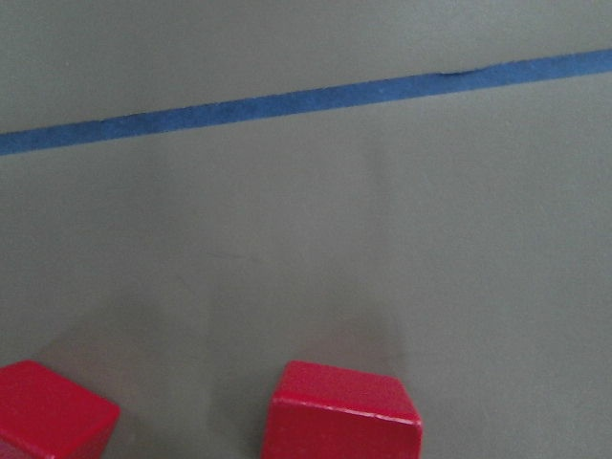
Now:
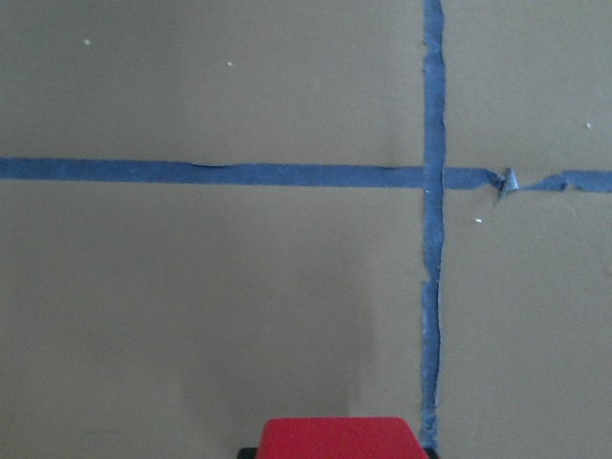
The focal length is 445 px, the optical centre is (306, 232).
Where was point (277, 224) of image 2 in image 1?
[540, 120]
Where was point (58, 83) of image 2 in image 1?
[289, 16]
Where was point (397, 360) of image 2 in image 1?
out of view
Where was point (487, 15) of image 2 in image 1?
out of view
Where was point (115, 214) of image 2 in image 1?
[371, 137]
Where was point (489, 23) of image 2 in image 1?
out of view
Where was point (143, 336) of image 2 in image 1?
[422, 254]
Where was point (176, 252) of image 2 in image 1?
[440, 166]
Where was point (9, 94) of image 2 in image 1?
[241, 35]
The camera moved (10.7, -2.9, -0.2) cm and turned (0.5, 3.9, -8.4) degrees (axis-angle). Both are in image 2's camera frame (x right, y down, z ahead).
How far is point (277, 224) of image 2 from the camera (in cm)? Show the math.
Match in image 1: (540, 120)
Lens distortion: small
Without the rotation = (540, 120) rotated by (-0.5, -3.9, 8.4) degrees = (515, 160)
Parallax in x = 515 - 277 = 238 px
Pixels from centre = 515 - 306 = 209 px
Depth = (focal length * move right - pixels from centre * move ahead) / parallax = (445 * 10.7 - 209 * (-0.2)) / 238 = (4761.5 - (-41.8)) / 238 = 4803.3 / 238 = 20.2 cm
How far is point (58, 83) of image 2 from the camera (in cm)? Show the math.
Match in image 1: (289, 16)
Lens distortion: small
Without the rotation = (289, 16) rotated by (-0.5, -3.9, 8.4) degrees = (290, 18)
Parallax in x = 290 - 58 = 232 px
Pixels from centre = 290 - 306 = -16 px
Depth = (focal length * move right - pixels from centre * move ahead) / parallax = (445 * 10.7 - (-16) * (-0.2)) / 232 = (4761.5 - 3.2) / 232 = 4758.3 / 232 = 20.5 cm
